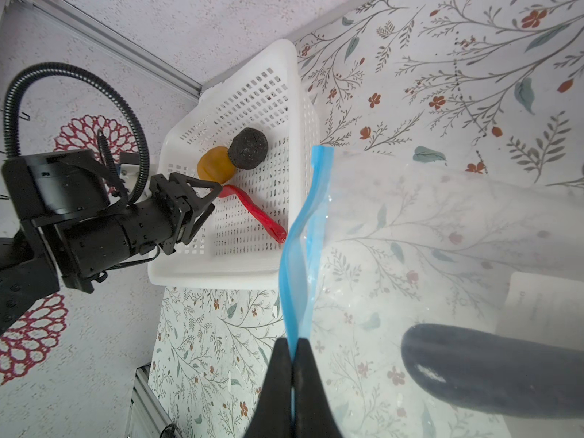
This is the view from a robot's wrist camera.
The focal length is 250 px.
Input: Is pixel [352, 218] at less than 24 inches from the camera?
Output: Yep
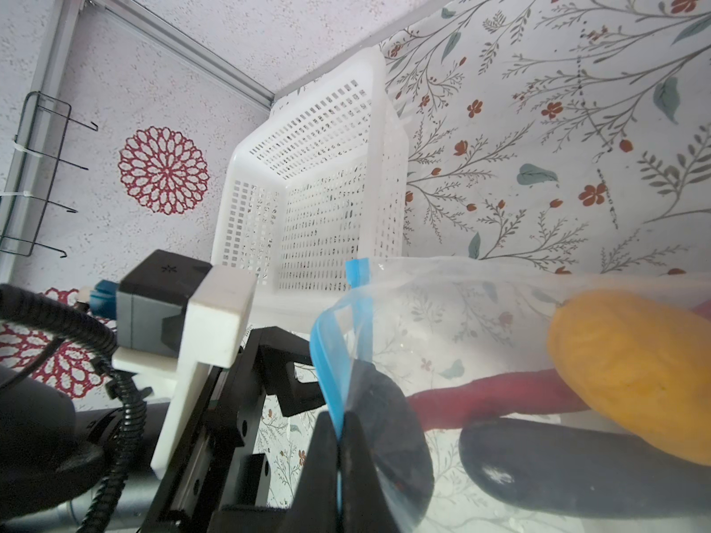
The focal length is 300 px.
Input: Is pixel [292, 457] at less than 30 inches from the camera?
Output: Yep
